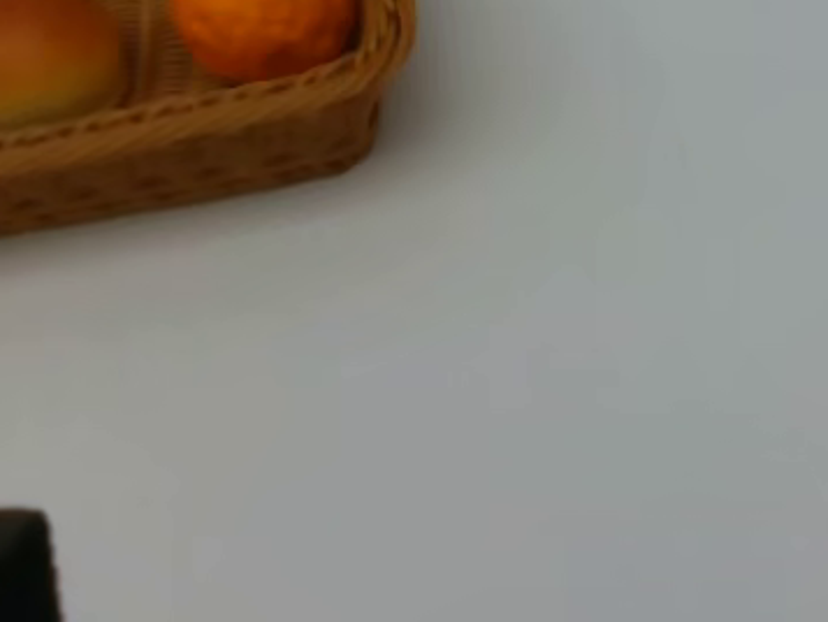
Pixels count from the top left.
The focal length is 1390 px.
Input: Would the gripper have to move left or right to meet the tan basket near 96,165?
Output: Left
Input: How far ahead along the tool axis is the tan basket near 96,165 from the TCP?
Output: 36.0 cm
